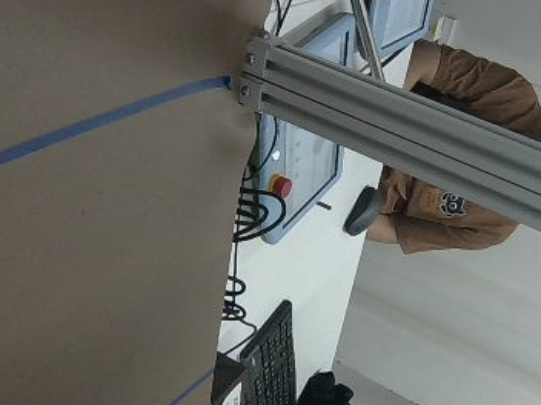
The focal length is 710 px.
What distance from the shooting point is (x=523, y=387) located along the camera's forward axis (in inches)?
95.66

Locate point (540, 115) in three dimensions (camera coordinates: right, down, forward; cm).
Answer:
(61.5, -19.9, 158.1)

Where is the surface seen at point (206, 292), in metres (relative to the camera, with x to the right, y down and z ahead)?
(-0.069, 0.098, 0.786)

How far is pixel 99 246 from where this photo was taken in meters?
0.596

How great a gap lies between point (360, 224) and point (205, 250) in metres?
0.716

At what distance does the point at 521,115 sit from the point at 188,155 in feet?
3.696

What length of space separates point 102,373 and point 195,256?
143 millimetres

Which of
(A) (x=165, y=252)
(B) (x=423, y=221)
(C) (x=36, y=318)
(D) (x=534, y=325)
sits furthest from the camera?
(D) (x=534, y=325)

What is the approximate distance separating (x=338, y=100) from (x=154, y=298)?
0.855 feet

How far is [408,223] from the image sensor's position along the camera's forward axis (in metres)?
1.737

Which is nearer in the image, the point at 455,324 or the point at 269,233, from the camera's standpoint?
the point at 269,233

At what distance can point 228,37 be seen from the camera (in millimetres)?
625

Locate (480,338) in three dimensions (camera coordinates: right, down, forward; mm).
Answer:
(774, 504, 2565)

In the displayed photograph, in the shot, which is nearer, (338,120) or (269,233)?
(338,120)

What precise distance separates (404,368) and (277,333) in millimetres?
1341

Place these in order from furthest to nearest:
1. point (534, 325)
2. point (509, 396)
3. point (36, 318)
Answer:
point (534, 325), point (509, 396), point (36, 318)

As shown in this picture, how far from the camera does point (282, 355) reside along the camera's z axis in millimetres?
1331

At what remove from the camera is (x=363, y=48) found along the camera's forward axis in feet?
3.473

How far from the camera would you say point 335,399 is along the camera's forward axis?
1617 millimetres

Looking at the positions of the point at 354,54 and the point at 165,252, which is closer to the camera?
the point at 165,252

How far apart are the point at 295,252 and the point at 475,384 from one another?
4.915 feet

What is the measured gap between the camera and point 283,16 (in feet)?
2.913

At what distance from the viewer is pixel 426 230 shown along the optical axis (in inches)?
68.22
